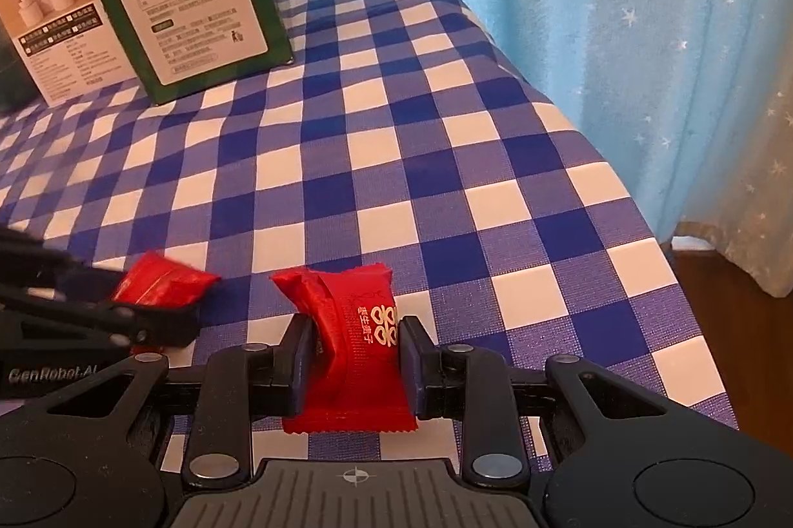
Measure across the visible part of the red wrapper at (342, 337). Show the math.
Physical span ≈ 4.6 cm
Opposite edges: (337, 273), (350, 430)
Span in the image = √((350 − 337)² + (430 − 273)²) = 158 px
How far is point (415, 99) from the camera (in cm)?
29.4
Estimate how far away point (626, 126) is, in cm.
67.7
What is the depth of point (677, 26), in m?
0.525
